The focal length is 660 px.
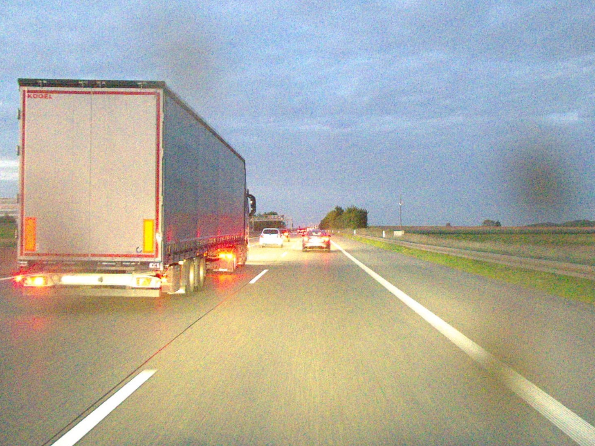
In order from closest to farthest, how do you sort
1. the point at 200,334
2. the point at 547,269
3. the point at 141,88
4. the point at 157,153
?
the point at 200,334 → the point at 141,88 → the point at 157,153 → the point at 547,269

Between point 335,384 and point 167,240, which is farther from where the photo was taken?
point 167,240

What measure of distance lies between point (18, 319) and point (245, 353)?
15.9 ft

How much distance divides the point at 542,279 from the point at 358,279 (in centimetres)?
549

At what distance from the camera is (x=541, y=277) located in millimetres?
18217

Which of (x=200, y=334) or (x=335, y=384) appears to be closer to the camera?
(x=335, y=384)

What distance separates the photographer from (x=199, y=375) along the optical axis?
699cm

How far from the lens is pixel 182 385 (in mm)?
6556

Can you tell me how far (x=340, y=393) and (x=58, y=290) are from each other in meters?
6.00

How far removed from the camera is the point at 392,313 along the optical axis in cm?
1213

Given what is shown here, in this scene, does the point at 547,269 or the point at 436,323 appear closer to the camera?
the point at 436,323

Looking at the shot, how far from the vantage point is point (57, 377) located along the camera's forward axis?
6925mm

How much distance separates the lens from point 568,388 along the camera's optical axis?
627cm

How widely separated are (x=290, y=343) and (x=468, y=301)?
640cm

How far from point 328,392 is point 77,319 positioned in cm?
635

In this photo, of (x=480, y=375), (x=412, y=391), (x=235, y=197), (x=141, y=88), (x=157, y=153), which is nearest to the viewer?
(x=412, y=391)

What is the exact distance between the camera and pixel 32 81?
34.1 ft

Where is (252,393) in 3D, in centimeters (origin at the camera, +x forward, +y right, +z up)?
(636, -44, -156)

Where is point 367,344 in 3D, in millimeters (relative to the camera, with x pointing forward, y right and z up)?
(8833, 945, -1559)

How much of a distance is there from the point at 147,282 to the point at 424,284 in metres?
9.79

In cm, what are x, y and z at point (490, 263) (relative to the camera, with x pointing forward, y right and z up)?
(2463, 729, -144)

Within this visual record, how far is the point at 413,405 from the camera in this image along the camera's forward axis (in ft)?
18.8

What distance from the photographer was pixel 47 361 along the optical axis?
306 inches
